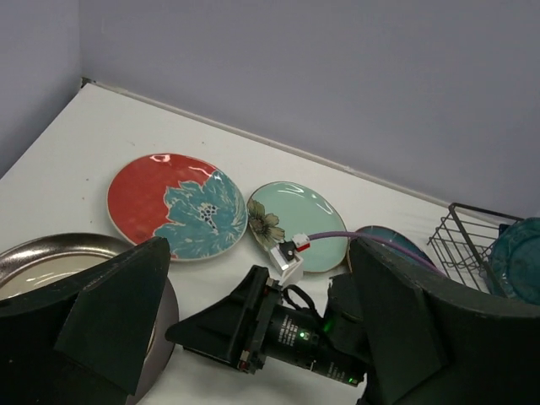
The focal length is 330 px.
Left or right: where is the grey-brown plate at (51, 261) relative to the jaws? Left
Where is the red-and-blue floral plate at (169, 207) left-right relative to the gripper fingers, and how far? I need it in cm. Left by 15.3 centimetres
